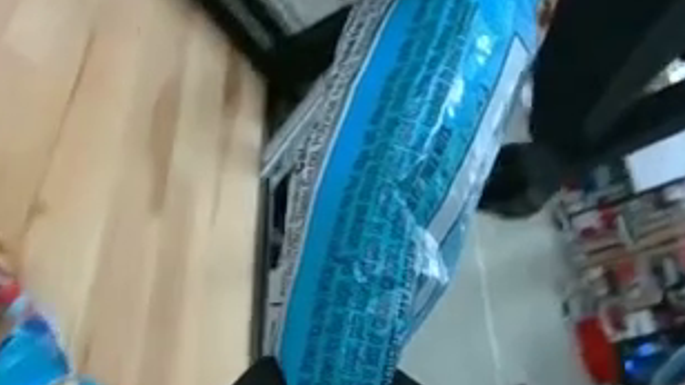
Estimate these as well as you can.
Checking: how far is pixel <194, 1> from my camera right now? -> About 58.1 centimetres.
Not the pixel distance, the real one: how far is pixel <230, 245> from pixel <136, 201>? -> Just about 9.4 centimetres.
the depth at pixel <245, 257>? -> It's 51.3 centimetres away.
Give me the range from the camera to pixel <136, 201>. -> The depth is 42.3 centimetres.
Which of these is closer to the viewer: pixel <230, 245> or pixel <376, 7>? -> Pixel <376, 7>, by the look of it.
How far are pixel <376, 7> and pixel <381, 105> from each other? -> They're about 2.0 centimetres apart.
What's the distance to pixel <381, 105> from the camera position? -> About 10.5 centimetres from the camera.
Please report the distance between the lens and pixel <241, 259>. -> The depth is 50.5 centimetres.
